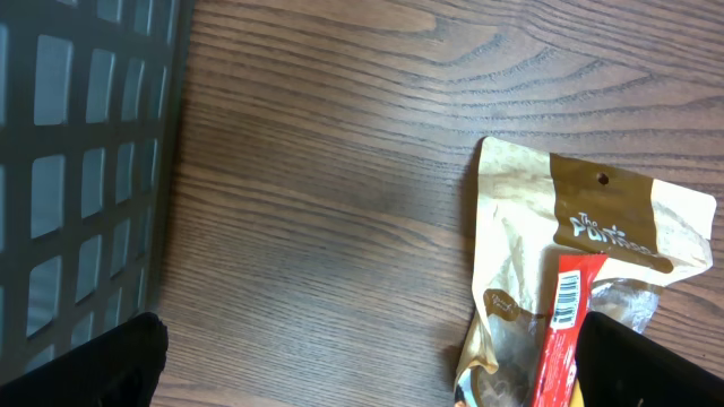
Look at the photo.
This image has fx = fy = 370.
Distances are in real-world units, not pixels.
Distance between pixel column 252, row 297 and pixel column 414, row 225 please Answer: 12 cm.
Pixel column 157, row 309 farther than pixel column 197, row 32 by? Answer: 4 cm.
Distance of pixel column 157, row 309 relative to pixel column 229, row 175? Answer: 11 cm.
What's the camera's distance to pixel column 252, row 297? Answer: 26 cm.
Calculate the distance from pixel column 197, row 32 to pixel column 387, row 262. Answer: 19 cm.
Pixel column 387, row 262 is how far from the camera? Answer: 25 cm.
